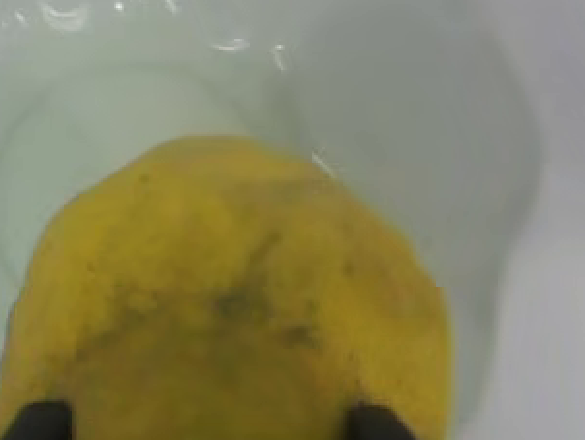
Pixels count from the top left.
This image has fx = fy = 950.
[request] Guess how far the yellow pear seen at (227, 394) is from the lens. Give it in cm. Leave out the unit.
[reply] 10.3
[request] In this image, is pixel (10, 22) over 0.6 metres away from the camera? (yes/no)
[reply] No.
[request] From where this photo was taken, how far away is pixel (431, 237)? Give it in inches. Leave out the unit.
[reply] 12.0
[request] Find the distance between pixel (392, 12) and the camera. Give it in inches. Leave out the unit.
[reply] 11.1
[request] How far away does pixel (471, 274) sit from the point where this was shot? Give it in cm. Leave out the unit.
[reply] 30.4
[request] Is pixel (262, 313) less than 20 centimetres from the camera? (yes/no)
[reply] Yes.
